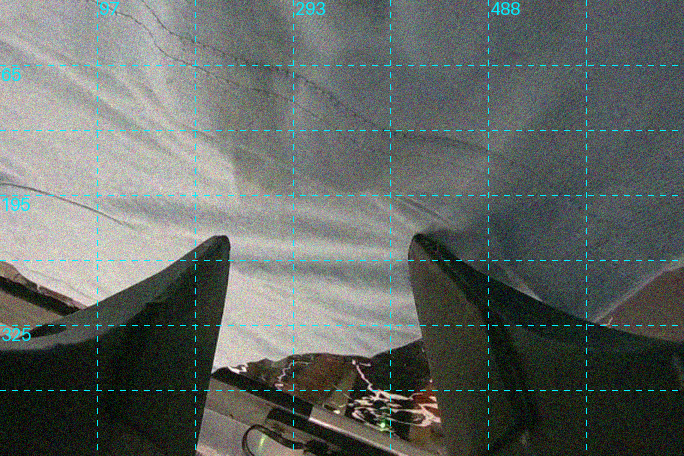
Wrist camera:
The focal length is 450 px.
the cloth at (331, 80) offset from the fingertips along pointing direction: 0.6 cm
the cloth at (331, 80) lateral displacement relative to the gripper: right by 0.4 cm
